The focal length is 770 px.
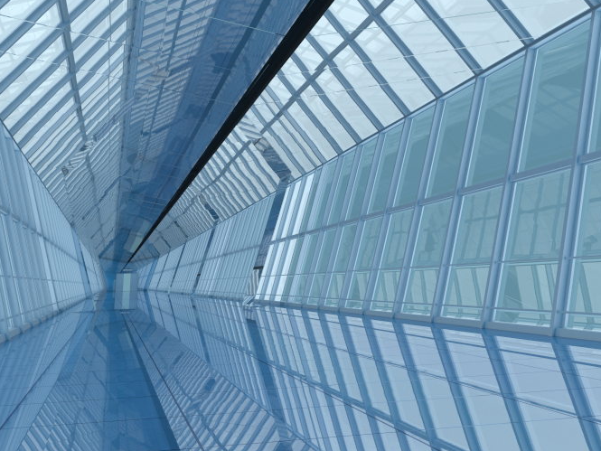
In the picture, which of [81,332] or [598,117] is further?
[598,117]

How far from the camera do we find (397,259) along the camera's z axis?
111 feet

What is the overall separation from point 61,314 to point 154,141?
27.5 feet

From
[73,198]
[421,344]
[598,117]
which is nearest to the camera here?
[421,344]

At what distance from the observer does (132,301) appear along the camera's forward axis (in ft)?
128

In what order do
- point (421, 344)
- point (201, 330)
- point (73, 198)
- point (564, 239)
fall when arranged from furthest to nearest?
point (73, 198) > point (201, 330) > point (564, 239) > point (421, 344)

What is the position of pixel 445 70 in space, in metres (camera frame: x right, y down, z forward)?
(2.59, -2.70, 13.43)

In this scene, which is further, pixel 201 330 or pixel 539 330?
pixel 201 330

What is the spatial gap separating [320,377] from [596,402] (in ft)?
7.72

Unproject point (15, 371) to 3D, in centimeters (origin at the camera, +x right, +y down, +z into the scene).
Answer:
(-267, 129, 795)

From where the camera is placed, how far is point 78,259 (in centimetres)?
2491

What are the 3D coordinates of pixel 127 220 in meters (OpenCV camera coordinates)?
(-8.70, -0.36, 40.35)

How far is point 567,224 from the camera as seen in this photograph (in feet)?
34.0

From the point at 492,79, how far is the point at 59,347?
110 feet

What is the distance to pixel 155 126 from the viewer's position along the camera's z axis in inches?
623

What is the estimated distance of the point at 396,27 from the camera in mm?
9512

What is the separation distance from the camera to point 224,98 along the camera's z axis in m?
12.5

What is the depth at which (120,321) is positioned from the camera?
1795 cm

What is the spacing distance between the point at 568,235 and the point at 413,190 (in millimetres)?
25119

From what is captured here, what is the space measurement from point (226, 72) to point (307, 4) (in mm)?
3030

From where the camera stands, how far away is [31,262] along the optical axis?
2021 centimetres

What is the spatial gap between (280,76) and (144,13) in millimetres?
2587

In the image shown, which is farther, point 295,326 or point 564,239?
point 295,326
